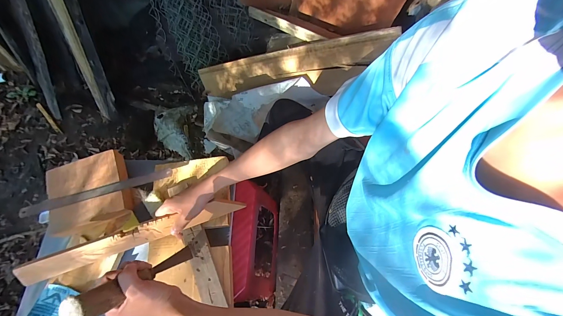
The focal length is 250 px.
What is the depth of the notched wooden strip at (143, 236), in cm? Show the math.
Edges: (16, 278), (236, 201)
True size ≈ 43.3 cm
Apparent size = √((236 - 16)² + (278 - 201)²) = 233 px
Depth = focal length × true size / apparent size = 250 × 43.3 / 233 = 46.5 cm
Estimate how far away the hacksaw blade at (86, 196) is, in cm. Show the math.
Edges: (18, 213), (171, 170)
True size ≈ 33.3 cm
Apparent size = √((171 - 18)² + (213 - 170)²) = 159 px
Depth = focal length × true size / apparent size = 250 × 33.3 / 159 = 52.4 cm
